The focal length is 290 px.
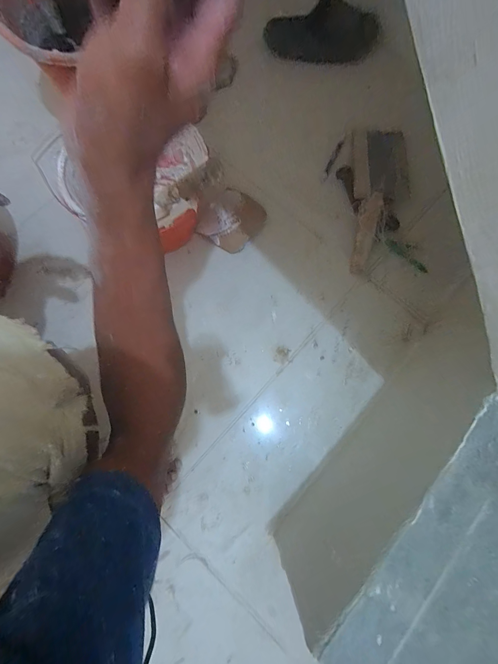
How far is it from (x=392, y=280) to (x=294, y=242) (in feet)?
0.717

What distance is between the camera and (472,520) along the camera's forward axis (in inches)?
11.29

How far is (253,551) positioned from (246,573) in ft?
0.114

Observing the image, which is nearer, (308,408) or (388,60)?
(308,408)

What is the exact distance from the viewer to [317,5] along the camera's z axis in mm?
729

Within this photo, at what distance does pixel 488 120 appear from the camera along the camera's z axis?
172mm

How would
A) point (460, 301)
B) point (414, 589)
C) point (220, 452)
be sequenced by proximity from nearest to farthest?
point (414, 589) → point (220, 452) → point (460, 301)

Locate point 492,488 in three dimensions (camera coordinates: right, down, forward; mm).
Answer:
(248, 159, 298)

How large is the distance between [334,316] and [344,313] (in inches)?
0.87

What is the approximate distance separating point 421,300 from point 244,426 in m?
0.439

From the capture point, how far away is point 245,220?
2.012 feet

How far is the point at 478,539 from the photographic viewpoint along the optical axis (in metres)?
0.281

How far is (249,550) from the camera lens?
0.492 m

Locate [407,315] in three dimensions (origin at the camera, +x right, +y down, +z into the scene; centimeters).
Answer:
(32.2, -3.4, 59.6)

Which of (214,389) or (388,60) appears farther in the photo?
(388,60)

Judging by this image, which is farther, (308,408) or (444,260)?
(444,260)

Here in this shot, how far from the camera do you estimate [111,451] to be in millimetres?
256

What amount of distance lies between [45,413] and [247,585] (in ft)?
1.578

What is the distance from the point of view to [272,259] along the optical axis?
2.017ft

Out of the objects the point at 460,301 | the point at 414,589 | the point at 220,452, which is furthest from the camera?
the point at 460,301

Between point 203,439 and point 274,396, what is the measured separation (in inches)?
5.99

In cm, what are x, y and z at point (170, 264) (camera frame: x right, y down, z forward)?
(-16.0, -13.7, 59.4)

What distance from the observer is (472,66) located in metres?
0.156
